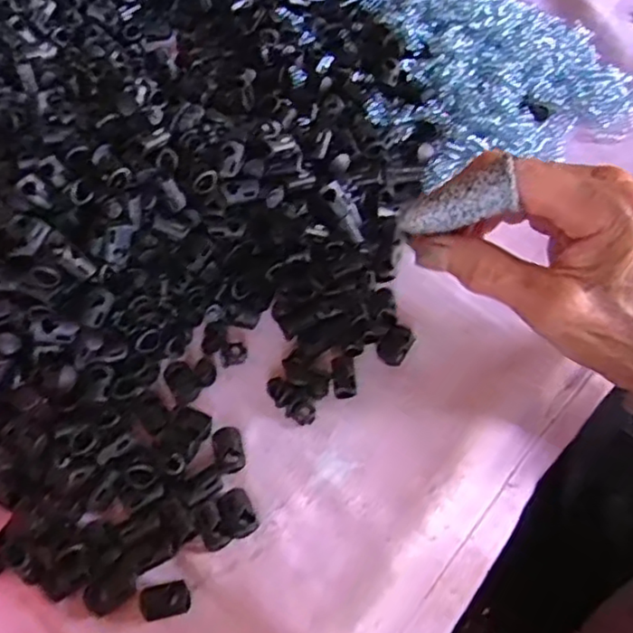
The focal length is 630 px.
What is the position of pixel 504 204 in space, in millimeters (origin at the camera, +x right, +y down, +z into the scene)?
(75, -45, 250)

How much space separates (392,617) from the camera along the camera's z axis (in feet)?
0.907

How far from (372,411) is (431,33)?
25.2cm

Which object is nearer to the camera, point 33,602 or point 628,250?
point 628,250

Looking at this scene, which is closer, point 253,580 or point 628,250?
point 628,250

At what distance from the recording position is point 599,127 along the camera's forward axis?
1.313 ft

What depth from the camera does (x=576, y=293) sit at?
24.8cm

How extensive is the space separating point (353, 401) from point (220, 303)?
85 mm

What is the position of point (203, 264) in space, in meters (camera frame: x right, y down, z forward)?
(-0.057, -0.027, 0.317)

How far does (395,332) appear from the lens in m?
0.325

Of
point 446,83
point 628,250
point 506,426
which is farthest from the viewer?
point 446,83

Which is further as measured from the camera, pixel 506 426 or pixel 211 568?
pixel 506 426

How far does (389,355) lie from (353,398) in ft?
0.096

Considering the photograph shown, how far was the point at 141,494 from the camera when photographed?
0.287 m

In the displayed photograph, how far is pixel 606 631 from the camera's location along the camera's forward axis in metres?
0.388

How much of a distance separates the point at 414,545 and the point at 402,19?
0.330 metres

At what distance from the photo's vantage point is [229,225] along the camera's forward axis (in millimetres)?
324

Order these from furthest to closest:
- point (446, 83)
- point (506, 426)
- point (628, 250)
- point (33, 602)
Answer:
point (446, 83) > point (506, 426) > point (33, 602) > point (628, 250)

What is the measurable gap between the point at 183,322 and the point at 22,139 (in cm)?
13.2

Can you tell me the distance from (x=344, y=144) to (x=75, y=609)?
265mm

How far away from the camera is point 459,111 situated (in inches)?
14.96

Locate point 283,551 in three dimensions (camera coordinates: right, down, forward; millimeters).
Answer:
(-15, 102, 284)

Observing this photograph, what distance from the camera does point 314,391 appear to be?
31.5 centimetres
